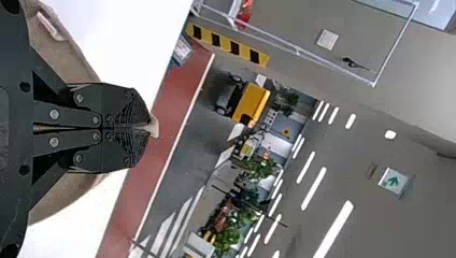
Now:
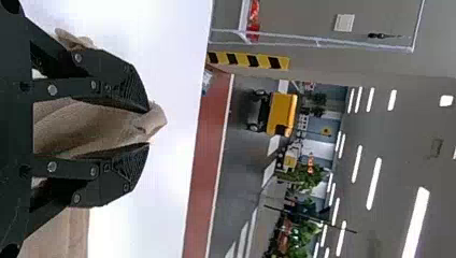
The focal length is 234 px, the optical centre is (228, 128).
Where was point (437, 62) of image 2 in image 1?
[389, 102]
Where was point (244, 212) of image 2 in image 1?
[191, 187]
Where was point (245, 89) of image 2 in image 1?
[223, 71]
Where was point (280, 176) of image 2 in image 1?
[234, 162]
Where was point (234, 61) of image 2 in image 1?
[217, 43]
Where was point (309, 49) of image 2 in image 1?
[289, 55]
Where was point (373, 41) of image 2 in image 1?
[345, 66]
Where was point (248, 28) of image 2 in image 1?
[238, 16]
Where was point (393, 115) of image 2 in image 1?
[348, 134]
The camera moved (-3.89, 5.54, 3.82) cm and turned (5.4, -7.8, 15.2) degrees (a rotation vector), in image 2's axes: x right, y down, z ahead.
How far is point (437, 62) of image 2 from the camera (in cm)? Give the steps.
In image 1: (389, 102)
Lens distortion: small
Corrected for the turn = (389, 102) rotated by (-5.4, 7.8, -15.2) degrees = (426, 73)
Disparity in x = 426 - 437 = -11 px
Pixels from centre = 426 - 228 = 198 px
Depth = (focal length × move right - pixels from centre × move ahead) / disparity = (234 × (-3.89) - 198 × 3.82) / (-11) = (-910.26 - 756.36) / (-11) = -1666.62 / (-11) = 151.5 cm
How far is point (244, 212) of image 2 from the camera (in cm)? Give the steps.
In image 1: (191, 187)
Lens distortion: small
Corrected for the turn = (191, 187) rotated by (-5.4, 7.8, -15.2) degrees = (242, 214)
Disparity in x = 242 - 244 = -2 px, too small to triangulate
Depth by eye ≈ 516.4 cm
